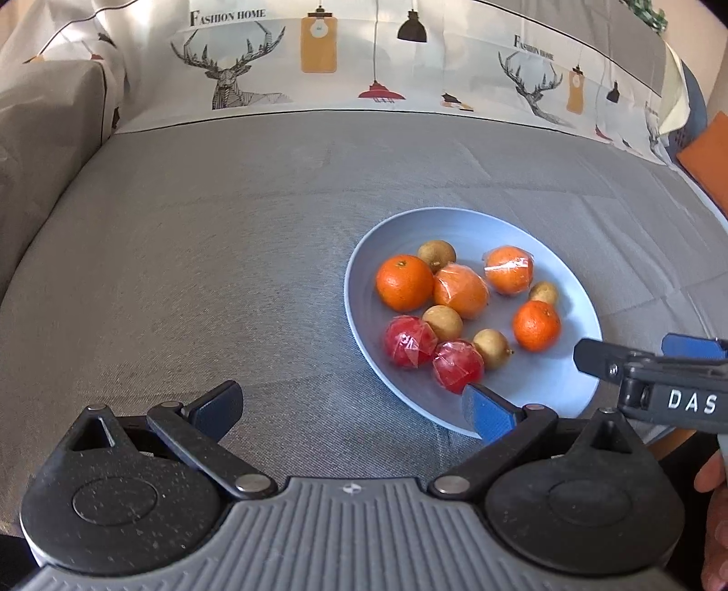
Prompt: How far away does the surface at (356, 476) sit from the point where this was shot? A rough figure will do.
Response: 16cm.

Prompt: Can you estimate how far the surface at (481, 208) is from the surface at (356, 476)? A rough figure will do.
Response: 29cm.

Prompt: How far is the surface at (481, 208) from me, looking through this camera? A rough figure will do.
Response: 33cm.

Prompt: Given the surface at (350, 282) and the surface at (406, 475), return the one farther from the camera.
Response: The surface at (350, 282).

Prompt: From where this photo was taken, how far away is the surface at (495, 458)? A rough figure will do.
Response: 7cm.

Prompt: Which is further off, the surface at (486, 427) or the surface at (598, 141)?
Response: The surface at (598, 141).

